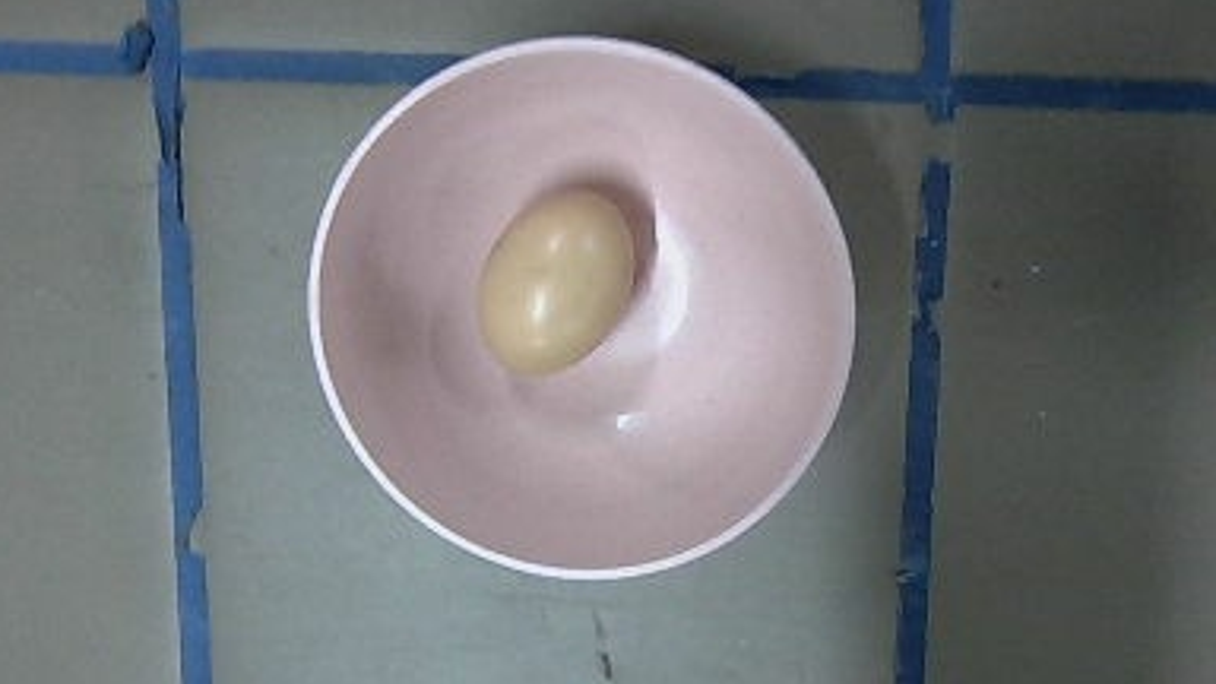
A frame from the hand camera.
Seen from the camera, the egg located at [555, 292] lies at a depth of 43.4 cm.
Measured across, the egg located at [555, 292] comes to 5.7 cm.
